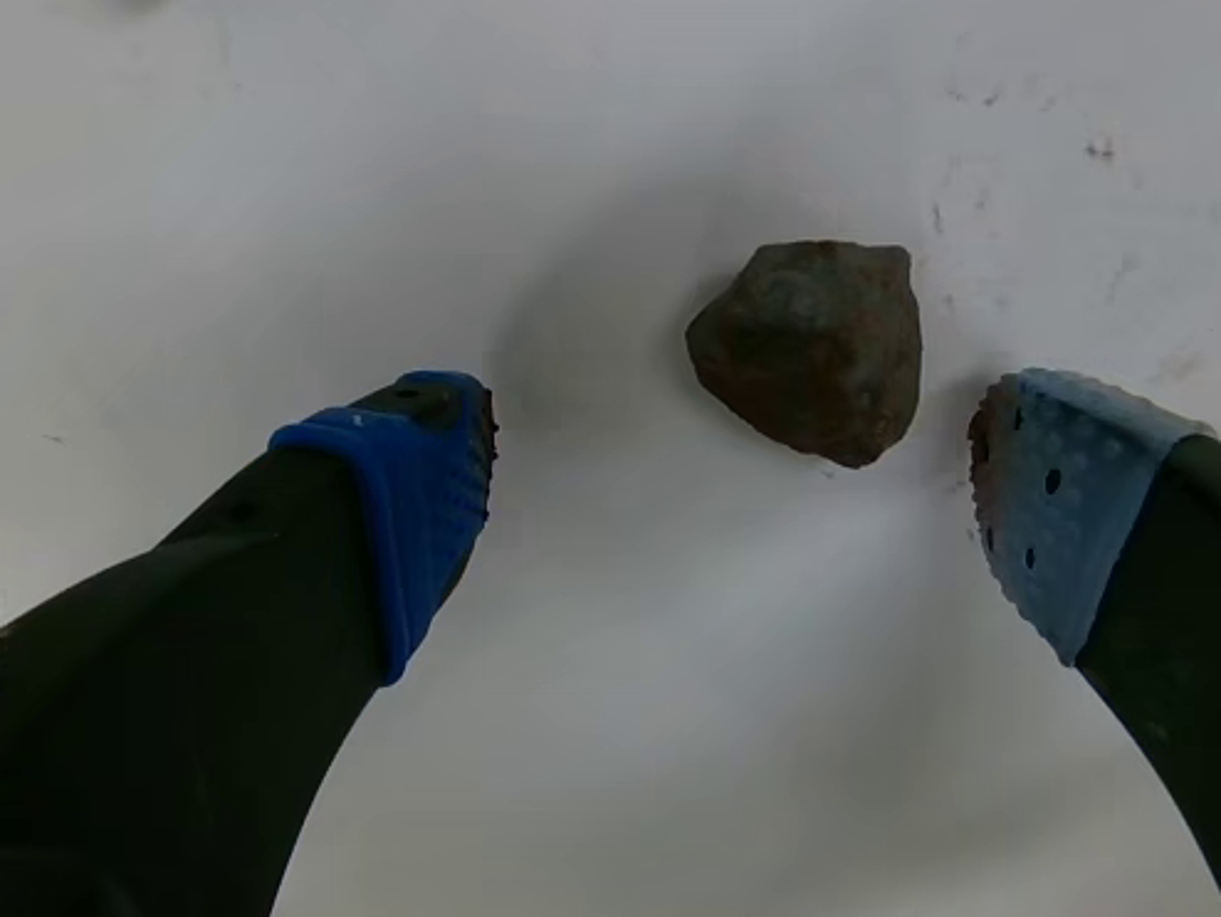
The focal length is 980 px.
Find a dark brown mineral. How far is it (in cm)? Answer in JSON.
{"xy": [811, 349], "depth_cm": 9.9}
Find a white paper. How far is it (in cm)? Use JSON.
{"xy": [888, 21], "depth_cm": 10.0}
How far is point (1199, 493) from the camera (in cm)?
8.5
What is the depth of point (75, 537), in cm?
13.3
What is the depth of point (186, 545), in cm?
8.1
